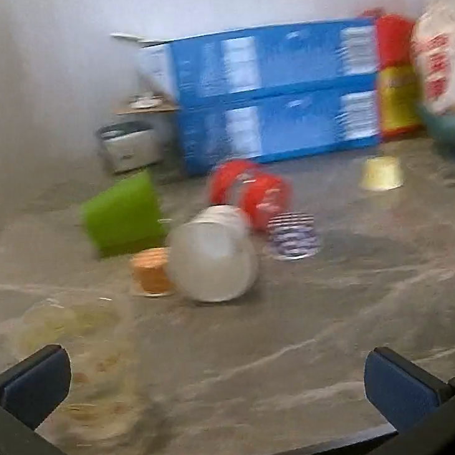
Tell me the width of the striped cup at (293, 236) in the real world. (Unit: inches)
about 1.8 inches
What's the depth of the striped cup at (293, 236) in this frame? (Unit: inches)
about 16.6 inches
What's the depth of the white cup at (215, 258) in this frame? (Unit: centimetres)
about 36.8 centimetres
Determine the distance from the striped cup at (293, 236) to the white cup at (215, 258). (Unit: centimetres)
about 9.1 centimetres
